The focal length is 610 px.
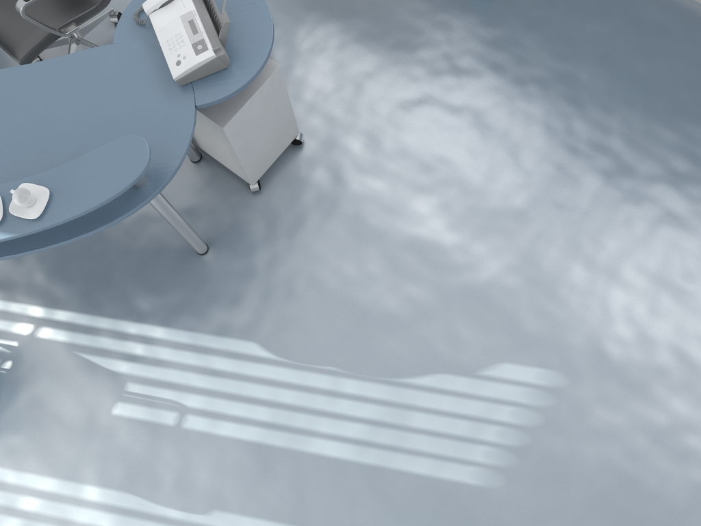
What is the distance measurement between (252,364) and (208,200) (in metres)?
0.84

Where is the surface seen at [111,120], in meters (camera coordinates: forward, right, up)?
(2.22, -0.88, 0.52)

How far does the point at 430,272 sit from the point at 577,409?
33.3 inches

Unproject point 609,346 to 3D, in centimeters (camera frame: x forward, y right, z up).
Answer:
(261, 111, -36)

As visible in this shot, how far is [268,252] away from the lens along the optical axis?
2.84 m

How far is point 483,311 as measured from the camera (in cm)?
269

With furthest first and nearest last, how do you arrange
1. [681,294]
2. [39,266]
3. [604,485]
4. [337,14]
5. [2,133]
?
[337,14]
[39,266]
[681,294]
[604,485]
[2,133]

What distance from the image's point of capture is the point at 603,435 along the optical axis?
2.50 metres

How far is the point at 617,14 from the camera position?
3.11m

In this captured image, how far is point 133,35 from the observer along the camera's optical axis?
91.9 inches

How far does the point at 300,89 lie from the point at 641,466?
2320 millimetres

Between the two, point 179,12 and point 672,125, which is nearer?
point 179,12

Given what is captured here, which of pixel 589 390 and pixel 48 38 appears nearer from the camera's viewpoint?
pixel 589 390

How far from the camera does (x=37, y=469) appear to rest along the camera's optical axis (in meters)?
2.61

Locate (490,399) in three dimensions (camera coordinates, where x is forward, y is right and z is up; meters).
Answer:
(2.58, 0.59, -0.58)

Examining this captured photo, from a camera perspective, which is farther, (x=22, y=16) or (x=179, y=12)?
(x=22, y=16)

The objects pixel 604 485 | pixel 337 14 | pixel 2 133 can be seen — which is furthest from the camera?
pixel 337 14

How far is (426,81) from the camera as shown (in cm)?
306

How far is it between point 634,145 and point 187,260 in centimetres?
218

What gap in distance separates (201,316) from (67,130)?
976 mm

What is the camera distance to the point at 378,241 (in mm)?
2821

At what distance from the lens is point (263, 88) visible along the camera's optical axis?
2.43m

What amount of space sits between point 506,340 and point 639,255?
720 millimetres
